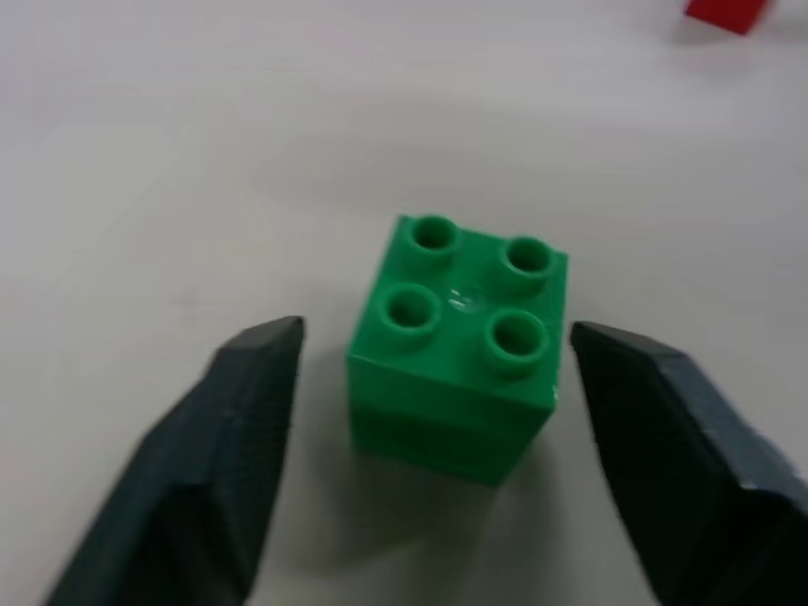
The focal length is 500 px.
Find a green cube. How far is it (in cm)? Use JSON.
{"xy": [456, 350], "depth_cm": 8.1}
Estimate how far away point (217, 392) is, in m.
0.067
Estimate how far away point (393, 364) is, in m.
0.079
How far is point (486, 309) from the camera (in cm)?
8.6
